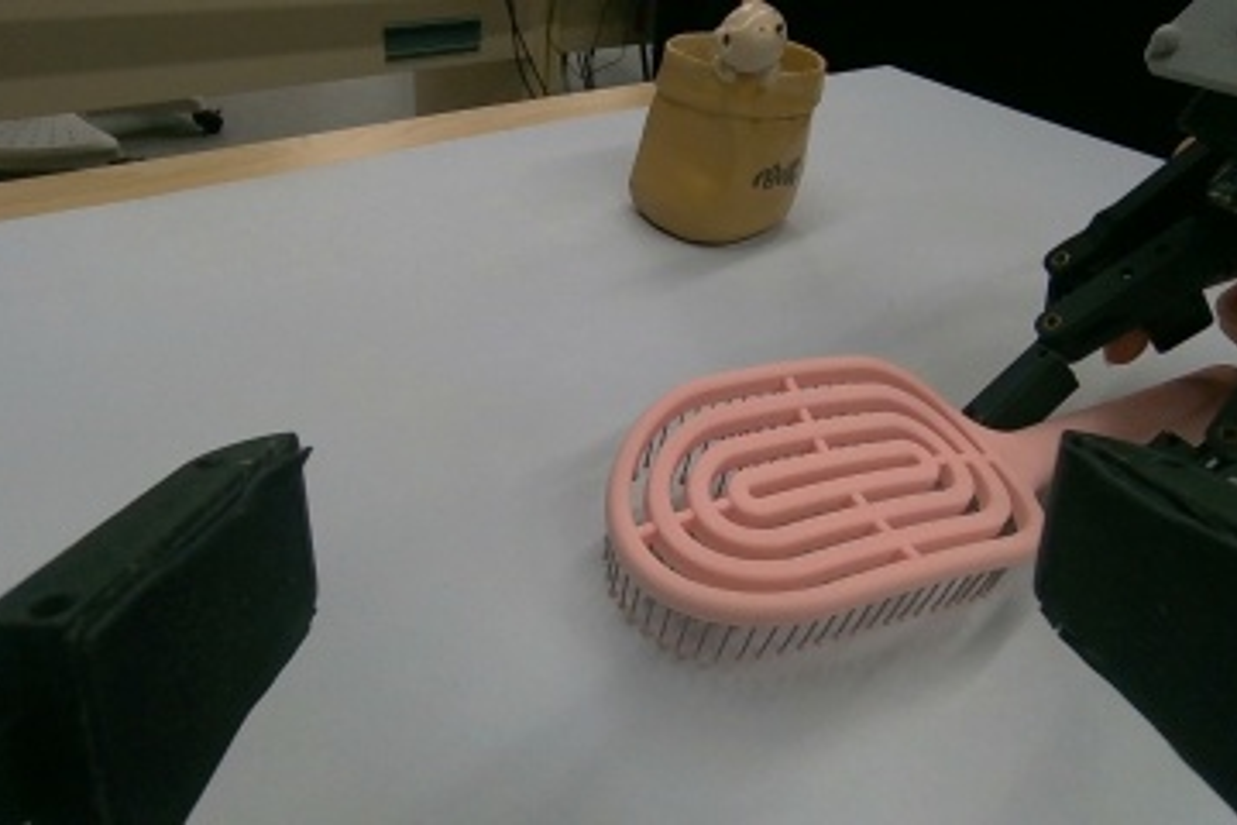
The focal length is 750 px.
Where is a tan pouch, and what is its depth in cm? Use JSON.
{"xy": [723, 142], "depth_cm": 32.4}
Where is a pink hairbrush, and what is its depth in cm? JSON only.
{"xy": [822, 510], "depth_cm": 18.5}
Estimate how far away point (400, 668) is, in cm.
17.2
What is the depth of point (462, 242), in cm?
33.6
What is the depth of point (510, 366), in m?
0.27
